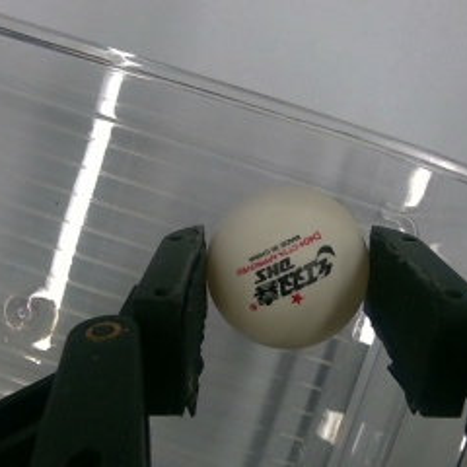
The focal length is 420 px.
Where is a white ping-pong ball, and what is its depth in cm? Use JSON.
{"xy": [287, 248], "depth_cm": 7.6}
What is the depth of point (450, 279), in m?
0.074
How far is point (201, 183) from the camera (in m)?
0.156
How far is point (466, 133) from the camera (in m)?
0.157
